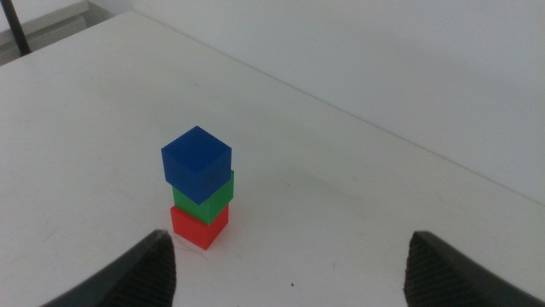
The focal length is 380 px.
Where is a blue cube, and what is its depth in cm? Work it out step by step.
Location: (197, 153)
Endpoints: (171, 184), (221, 142)
Size in the image = sqrt((221 - 171)^2 + (184 - 142)^2) = 65 px
Physical size: about 7.2 cm
Depth = focal length * physical size / size in the image = 380 * 7.2 / 65 = 42.1 cm
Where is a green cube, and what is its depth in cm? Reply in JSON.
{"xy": [205, 211], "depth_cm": 43.5}
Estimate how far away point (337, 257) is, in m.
0.504
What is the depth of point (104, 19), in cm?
94.3
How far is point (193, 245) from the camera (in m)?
0.496
